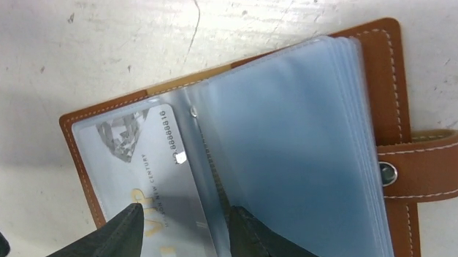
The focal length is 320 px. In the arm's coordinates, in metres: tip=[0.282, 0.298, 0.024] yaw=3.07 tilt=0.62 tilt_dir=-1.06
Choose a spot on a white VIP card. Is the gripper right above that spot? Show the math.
White VIP card: pixel (131, 144)
Where the gripper would land: (187, 208)
Offset right in the picture ≈ -0.030 m
Offset up in the picture ≈ 0.028 m
Picture right, in the arm's axes = (cos(yaw), sin(yaw)) = (cos(3.07), sin(3.07)) = (-0.997, 0.072)
Picture up, in the arm's axes = (-sin(yaw), cos(yaw)) = (-0.072, -0.997)
Move = offset right * picture right + offset up * picture up = -0.030 * (-0.997, 0.072) + 0.028 * (-0.072, -0.997) = (0.028, -0.030) m
Goal = tip + move = (0.282, 0.298) + (0.028, -0.030) = (0.310, 0.268) m
Length of the move = sqrt(0.028^2 + (-0.030)^2) = 0.041 m
Lined up (within 0.02 m)? 0.041 >= 0.02, so no
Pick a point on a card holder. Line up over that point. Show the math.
Card holder: pixel (434, 150)
Where the gripper would land: (187, 208)
Offset right in the picture ≈ 0.090 m
Offset up in the picture ≈ 0.040 m
Picture right, in the arm's axes = (cos(yaw), sin(yaw)) = (cos(3.07), sin(3.07)) = (-0.997, 0.072)
Picture up, in the arm's axes = (-sin(yaw), cos(yaw)) = (-0.072, -0.997)
Move = offset right * picture right + offset up * picture up = 0.090 * (-0.997, 0.072) + 0.040 * (-0.072, -0.997) = (-0.093, -0.033) m
Goal = tip + move = (0.282, 0.298) + (-0.093, -0.033) = (0.189, 0.265) m
Length of the move = sqrt((-0.093)^2 + (-0.033)^2) = 0.099 m
Lined up already (within 0.02 m)? 0.099 >= 0.02, so no
